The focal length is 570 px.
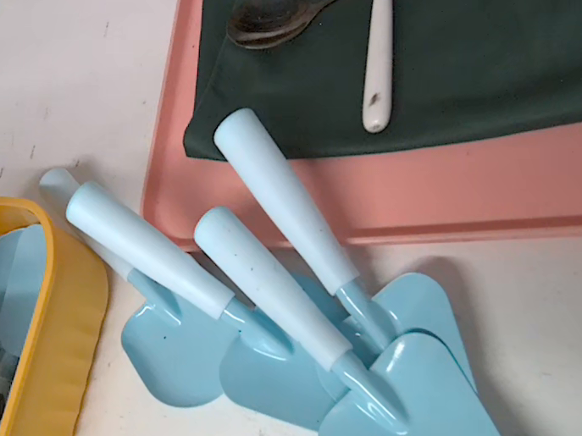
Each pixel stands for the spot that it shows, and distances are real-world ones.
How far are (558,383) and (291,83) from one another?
21.1 centimetres

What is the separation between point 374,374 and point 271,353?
58mm

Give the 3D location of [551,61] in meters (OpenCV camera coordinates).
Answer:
(0.119, -0.067, 0.294)

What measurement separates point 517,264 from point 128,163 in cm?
26.8

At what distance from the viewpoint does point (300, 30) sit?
367 mm

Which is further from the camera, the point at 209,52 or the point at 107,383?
the point at 209,52

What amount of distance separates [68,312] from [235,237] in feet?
0.390

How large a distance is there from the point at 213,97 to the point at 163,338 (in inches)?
5.82

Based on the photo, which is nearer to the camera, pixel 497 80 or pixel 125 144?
pixel 497 80

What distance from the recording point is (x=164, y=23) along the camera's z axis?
449 millimetres

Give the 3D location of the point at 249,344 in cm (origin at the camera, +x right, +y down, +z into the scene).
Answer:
(-2.4, 6.4, 30.3)

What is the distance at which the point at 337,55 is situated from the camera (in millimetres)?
352

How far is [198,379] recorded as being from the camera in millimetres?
316

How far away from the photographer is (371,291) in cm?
30.0

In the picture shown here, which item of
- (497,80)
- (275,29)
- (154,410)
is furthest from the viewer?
(275,29)

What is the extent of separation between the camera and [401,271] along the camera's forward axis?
29.7cm

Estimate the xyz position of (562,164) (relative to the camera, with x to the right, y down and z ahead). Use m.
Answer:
(0.120, -0.021, 0.280)

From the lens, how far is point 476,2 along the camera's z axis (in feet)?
1.062

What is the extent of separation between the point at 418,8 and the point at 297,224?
0.136 metres

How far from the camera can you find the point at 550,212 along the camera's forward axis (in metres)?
0.275

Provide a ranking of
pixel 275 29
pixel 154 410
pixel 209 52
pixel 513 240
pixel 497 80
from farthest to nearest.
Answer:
pixel 209 52, pixel 275 29, pixel 154 410, pixel 497 80, pixel 513 240

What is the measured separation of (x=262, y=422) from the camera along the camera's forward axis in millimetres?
300
